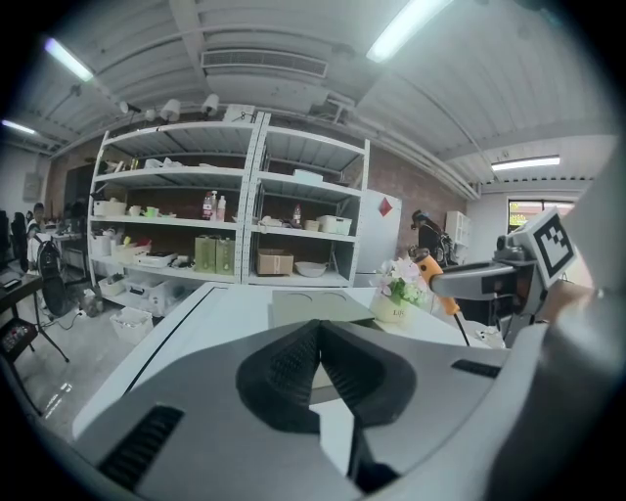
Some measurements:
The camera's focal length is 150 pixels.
viewer distance to pixel [387, 196] (centimeters):
141
pixel [373, 231] depth (centimeters):
142
pixel [373, 231] distance from pixel [211, 242] (centimeters):
146
range to pixel [406, 308] (centimeters):
39
estimated depth of pixel [317, 255] (centimeters):
192
range pixel [387, 196] to pixel [317, 255] (centimeters):
110
